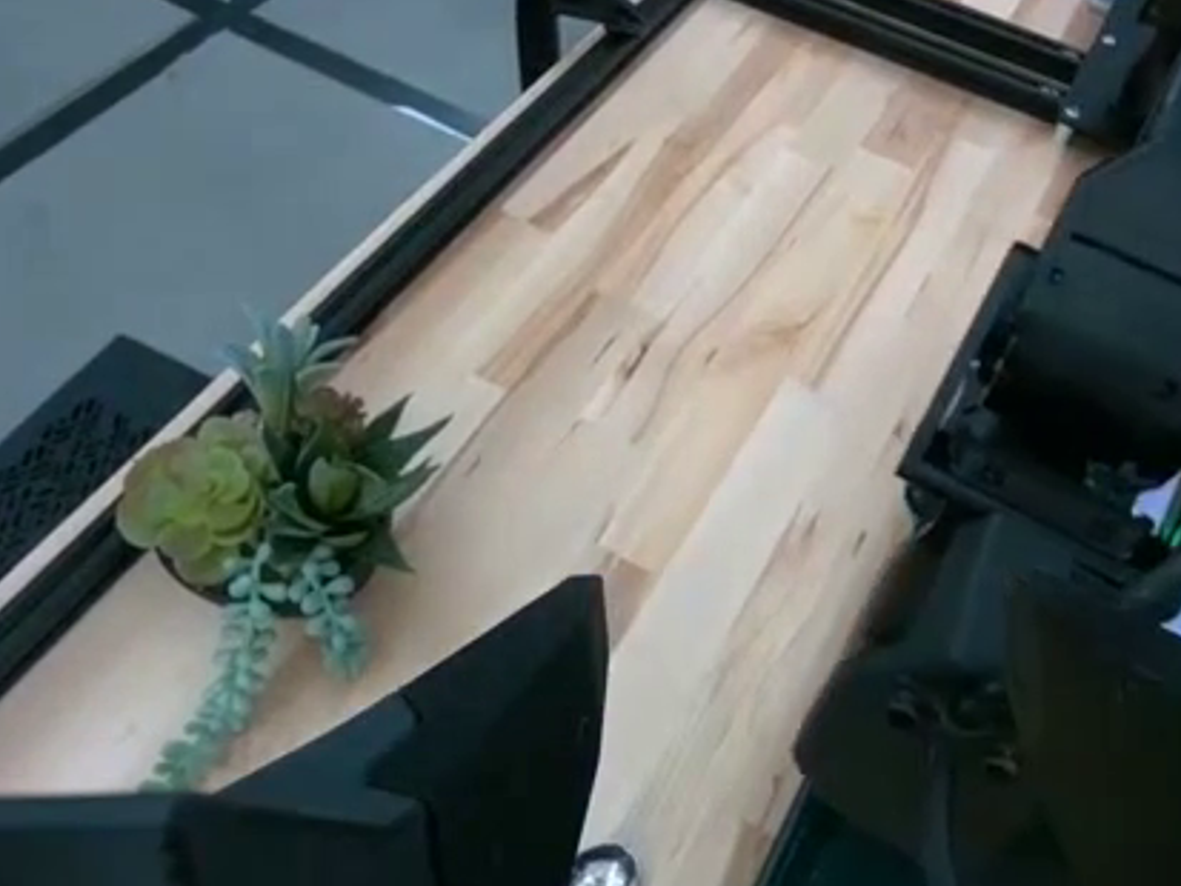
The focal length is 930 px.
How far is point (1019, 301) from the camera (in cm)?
24.9
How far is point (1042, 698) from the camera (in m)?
0.095
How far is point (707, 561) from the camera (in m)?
0.482
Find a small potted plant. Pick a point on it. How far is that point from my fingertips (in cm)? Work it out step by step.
Where the fingertips would meet: pixel (803, 614), depth ≈ 11.0 cm
Small potted plant: pixel (261, 498), depth ≈ 39.4 cm
Forward = object depth - fingertip depth = 39.4 - 11.0 = 28.4 cm
Right of the fingertips ≈ -20.5 cm
Down from the fingertips ≈ 0.0 cm
Straight-line distance = √(forward² + right² + down²) = √(28.4² + (-20.5)² + 0.0²) = 35.0 cm
